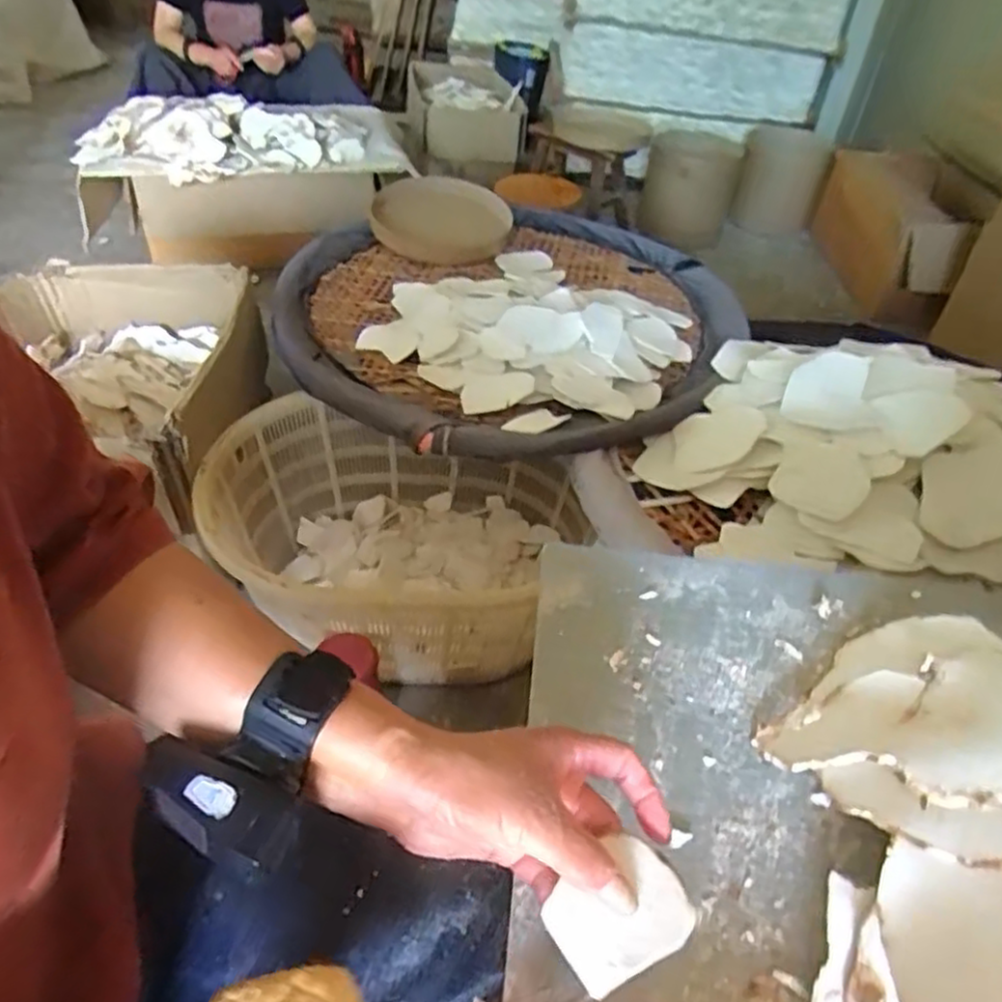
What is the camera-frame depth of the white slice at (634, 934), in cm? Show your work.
Edge pixels: (559, 950), (675, 873)
Actual size across the view ≈ 6.2 cm
Size in pixels = √((675 - 559)² + (950 - 873)²) = 139 px
Focal length ≈ 710 px
Depth = focal length · actual size / size in pixels = 710 · 6.2 / 139 = 31.7 cm
